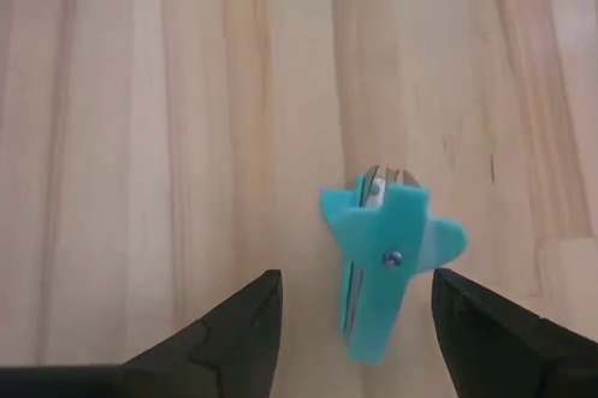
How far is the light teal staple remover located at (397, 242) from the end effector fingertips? 2.2 centimeters
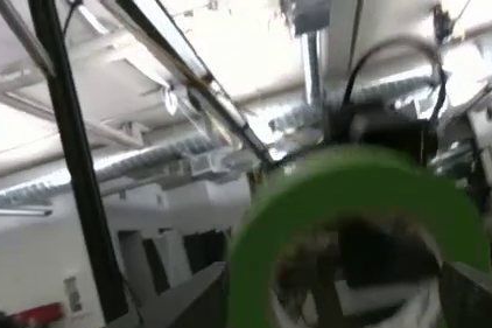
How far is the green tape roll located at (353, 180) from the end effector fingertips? 5.0 centimeters
